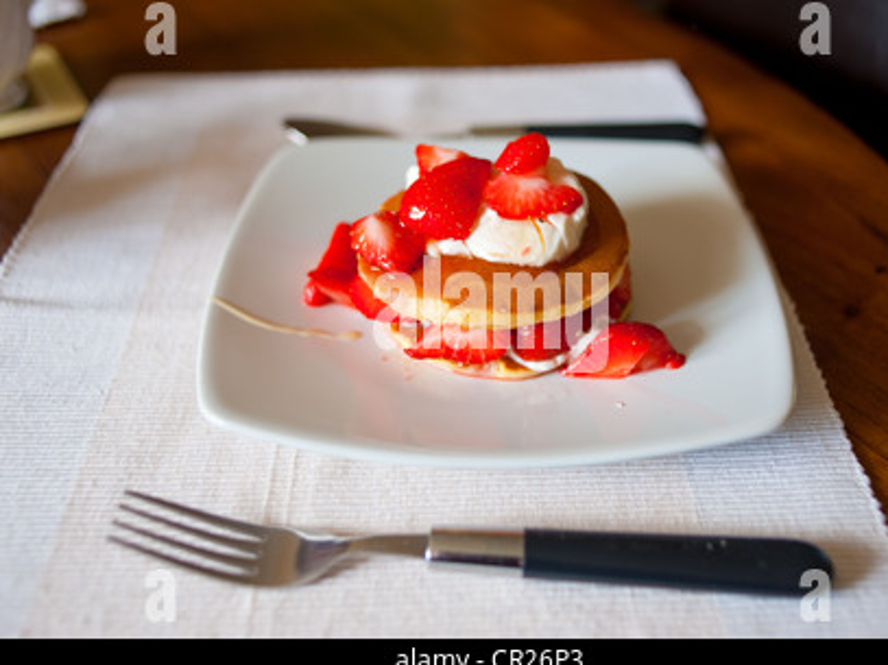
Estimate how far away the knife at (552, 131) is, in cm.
46.5
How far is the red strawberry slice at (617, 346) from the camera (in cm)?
34.2
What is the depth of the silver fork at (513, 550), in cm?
28.9
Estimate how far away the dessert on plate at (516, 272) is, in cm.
35.1
